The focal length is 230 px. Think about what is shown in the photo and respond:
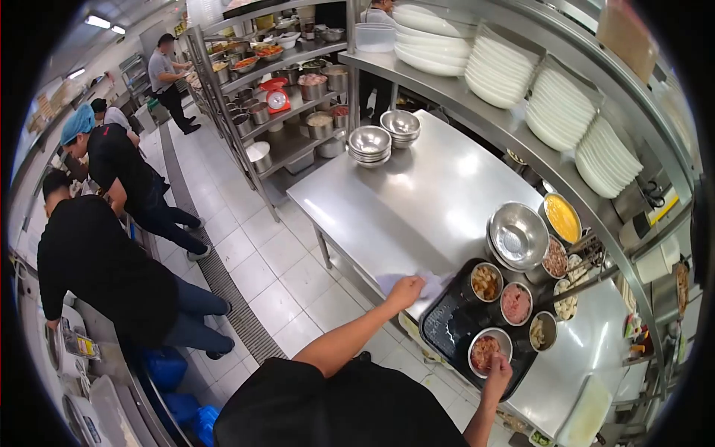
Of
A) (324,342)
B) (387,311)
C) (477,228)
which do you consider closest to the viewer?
(324,342)

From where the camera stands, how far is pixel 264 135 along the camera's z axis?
157.2 cm

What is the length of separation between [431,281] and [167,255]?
7.143 feet

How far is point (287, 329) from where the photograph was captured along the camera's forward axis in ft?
4.700

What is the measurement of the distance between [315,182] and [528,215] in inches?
33.03

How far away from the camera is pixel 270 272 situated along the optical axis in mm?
1578

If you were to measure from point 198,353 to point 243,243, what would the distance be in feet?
3.162

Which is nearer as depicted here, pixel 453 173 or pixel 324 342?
pixel 324 342

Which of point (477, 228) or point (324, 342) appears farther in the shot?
point (477, 228)

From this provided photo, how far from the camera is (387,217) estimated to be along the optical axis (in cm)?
87.7

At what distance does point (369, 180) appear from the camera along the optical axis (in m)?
0.905

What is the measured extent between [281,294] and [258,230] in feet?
1.806

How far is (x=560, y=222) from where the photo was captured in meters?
0.674

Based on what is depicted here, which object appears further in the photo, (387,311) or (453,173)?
(453,173)

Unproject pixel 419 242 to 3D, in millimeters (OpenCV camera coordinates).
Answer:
(220, 41, 821)

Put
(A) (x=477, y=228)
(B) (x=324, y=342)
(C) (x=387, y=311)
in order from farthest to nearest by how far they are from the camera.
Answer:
(A) (x=477, y=228) → (C) (x=387, y=311) → (B) (x=324, y=342)

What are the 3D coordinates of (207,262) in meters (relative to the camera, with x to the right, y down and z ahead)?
(-1.295, 0.266, 1.636)

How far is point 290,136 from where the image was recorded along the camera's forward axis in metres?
1.557

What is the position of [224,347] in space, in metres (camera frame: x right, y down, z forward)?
(-0.932, 0.805, 1.245)

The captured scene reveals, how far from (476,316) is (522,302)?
20.7 cm

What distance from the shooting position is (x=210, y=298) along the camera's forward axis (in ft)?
4.029

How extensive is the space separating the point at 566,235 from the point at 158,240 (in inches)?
121.81

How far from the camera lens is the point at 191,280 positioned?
147.1 cm
